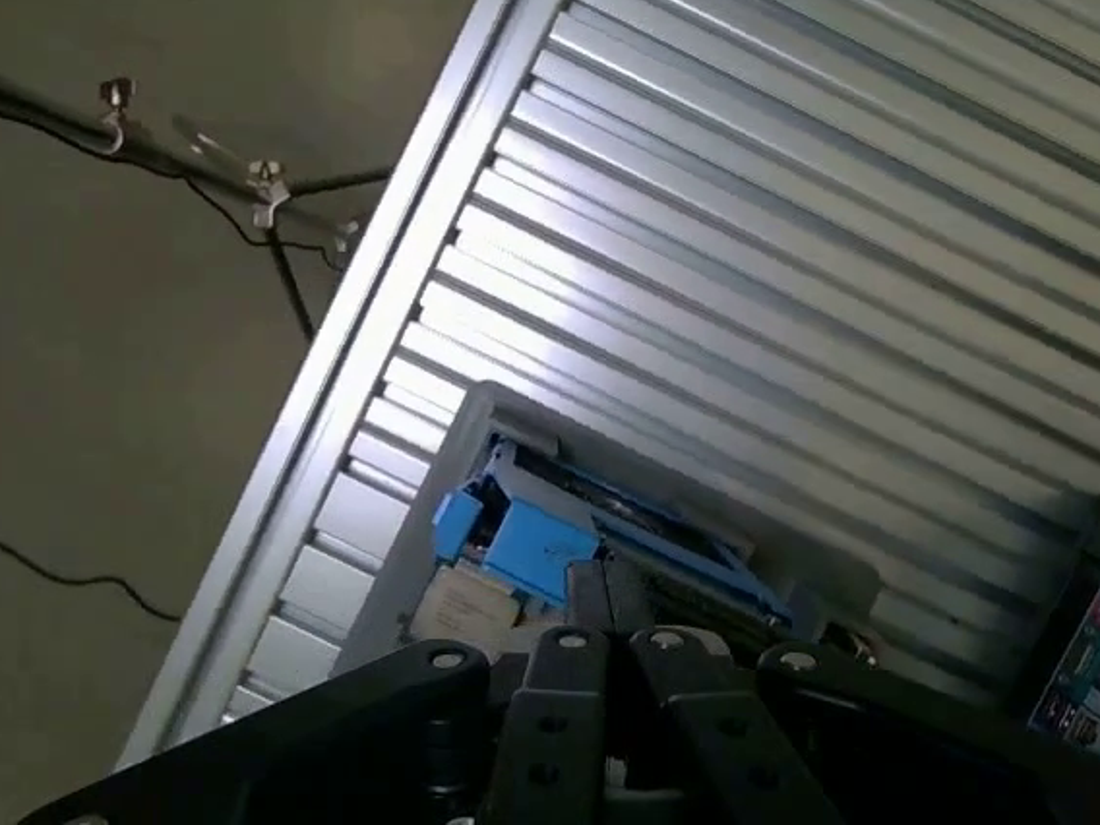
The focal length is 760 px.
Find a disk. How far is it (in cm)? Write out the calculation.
Pixel: (545, 543)
Edges: (522, 590), (557, 517)
Size in the image = sqrt((557 - 522)**2 + (590 - 517)**2) = 81 px
True size ~ 2.2 cm
Distance = focal length * true size / size in the image = 760 * 2.2 / 81 = 20.6 cm
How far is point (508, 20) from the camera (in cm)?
35.8
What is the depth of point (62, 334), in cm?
119.7
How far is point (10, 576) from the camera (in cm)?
121.3
